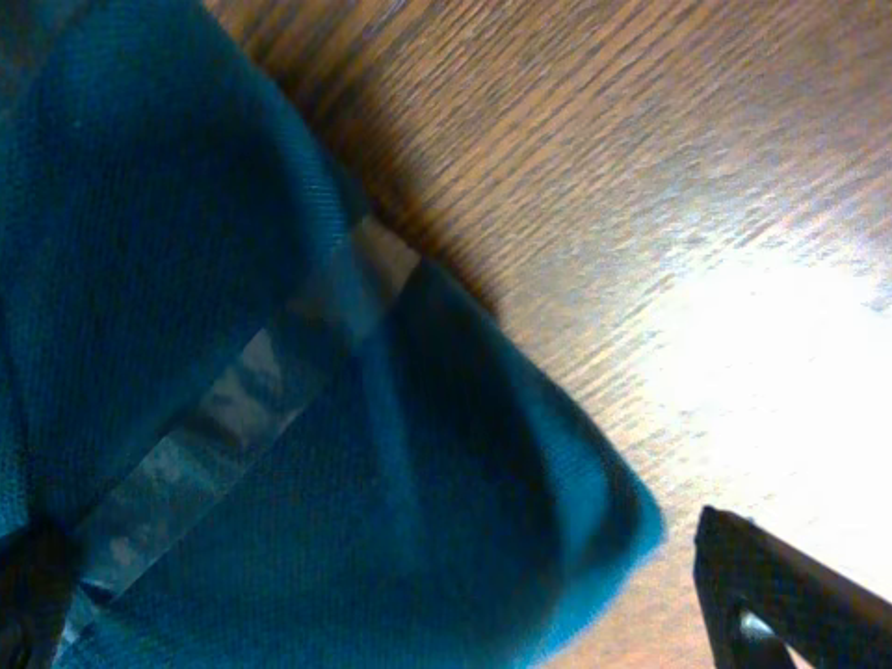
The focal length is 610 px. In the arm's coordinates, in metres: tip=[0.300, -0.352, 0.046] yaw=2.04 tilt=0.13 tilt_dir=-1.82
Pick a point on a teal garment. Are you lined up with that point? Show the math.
Teal garment: pixel (430, 536)
Spot straight below the gripper: (371, 449)
Offset right in the picture ≈ 0.014 m
Offset up in the picture ≈ -0.019 m
Picture right, in the arm's axes = (cos(yaw), sin(yaw)) = (cos(2.04), sin(2.04)) = (-0.452, 0.892)
Picture up, in the arm's axes = (-sin(yaw), cos(yaw)) = (-0.892, -0.452)
Move = offset right × picture right + offset up × picture up = 0.014 × (-0.452, 0.892) + (-0.019) × (-0.892, -0.452) = (0.011, 0.021) m
Goal = tip + move = (0.300, -0.352) + (0.011, 0.021) = (0.311, -0.331) m
Length of the move = √(0.011² + 0.021²) = 0.024 m
Lined up (within 0.02 m)? 0.024 ≥ 0.02, so no
